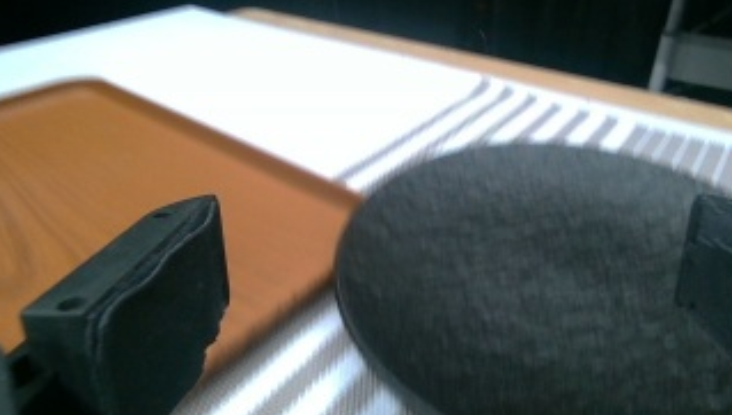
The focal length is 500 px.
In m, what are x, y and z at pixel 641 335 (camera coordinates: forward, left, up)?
(0.192, -0.110, -0.051)

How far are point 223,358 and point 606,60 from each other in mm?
1819

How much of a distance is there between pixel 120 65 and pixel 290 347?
439 millimetres

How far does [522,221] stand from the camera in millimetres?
258

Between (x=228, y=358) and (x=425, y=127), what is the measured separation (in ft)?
0.766

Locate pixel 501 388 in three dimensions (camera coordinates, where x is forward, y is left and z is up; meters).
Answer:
(0.175, -0.048, -0.064)

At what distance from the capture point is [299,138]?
0.379 m

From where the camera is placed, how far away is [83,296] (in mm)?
64

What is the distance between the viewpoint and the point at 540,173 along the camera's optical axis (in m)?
0.283

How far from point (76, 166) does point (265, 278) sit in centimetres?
19.2

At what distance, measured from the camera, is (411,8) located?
5.198 feet

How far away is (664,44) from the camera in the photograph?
1.453 metres

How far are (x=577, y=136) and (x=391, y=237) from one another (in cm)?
19.2

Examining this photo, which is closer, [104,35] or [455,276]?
[455,276]

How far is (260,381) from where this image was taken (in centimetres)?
20.3

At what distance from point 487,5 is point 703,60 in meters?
0.684

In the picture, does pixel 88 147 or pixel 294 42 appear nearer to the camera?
pixel 88 147

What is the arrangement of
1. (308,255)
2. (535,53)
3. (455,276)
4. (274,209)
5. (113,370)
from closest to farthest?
(113,370) → (455,276) → (308,255) → (274,209) → (535,53)

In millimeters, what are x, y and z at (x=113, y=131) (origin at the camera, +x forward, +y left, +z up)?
(397, 193, 59)

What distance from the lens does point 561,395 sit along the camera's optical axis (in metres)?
0.172

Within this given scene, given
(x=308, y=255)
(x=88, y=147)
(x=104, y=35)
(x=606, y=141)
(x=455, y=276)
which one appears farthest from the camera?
(x=104, y=35)

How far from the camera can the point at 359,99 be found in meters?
0.433

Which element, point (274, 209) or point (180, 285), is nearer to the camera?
point (180, 285)
